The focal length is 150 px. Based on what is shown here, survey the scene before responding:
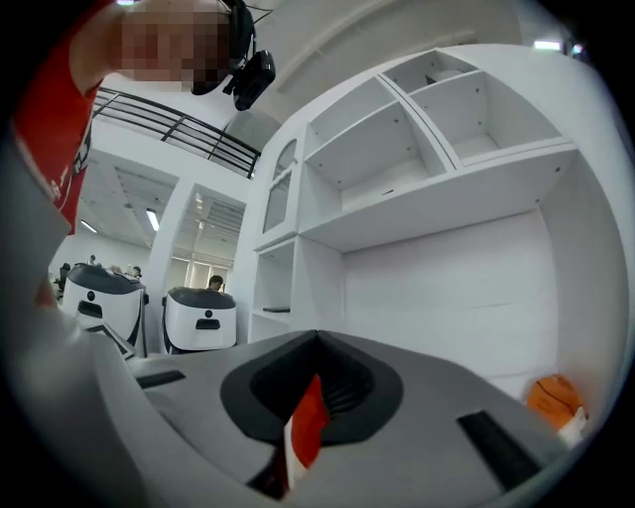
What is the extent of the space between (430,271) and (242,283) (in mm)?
1432

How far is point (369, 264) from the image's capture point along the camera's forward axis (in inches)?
19.27

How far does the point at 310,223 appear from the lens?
1.524ft

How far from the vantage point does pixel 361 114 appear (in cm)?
53.1

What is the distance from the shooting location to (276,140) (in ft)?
6.225

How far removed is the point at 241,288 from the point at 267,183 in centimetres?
104.1

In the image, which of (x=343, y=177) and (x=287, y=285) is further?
(x=287, y=285)

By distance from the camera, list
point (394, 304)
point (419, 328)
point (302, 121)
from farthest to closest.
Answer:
point (302, 121), point (394, 304), point (419, 328)

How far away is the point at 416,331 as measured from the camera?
0.340 metres

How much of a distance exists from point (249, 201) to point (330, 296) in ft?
6.148

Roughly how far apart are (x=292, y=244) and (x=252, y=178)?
2302 mm

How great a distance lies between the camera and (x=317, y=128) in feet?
2.018

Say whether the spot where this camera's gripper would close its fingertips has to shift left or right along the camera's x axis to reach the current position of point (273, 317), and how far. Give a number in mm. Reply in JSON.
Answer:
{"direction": "left", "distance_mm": 133}

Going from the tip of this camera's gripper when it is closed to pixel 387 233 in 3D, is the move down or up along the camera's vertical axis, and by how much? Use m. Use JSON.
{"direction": "up", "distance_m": 0.102}

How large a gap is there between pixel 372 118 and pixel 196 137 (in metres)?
2.945

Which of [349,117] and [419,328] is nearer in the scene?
[419,328]

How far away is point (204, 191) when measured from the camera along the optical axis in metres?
1.669

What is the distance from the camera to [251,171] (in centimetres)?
227.6

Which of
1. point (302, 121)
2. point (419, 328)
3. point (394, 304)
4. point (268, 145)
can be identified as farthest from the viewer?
point (268, 145)

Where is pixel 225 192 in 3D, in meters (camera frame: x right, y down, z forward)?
(-1.250, -0.791, 1.760)

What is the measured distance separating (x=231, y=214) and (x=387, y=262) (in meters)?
2.718

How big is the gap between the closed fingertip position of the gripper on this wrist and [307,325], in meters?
0.313

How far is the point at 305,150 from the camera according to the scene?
522 millimetres

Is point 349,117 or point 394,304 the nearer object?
point 394,304

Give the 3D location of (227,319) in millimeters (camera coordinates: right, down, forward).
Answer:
(-638, 480, 908)

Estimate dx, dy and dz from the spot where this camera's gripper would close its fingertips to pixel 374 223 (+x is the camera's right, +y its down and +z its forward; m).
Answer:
(0.140, -0.120, 0.235)

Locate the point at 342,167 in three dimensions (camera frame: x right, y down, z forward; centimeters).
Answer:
(9.3, -32.4, 52.6)
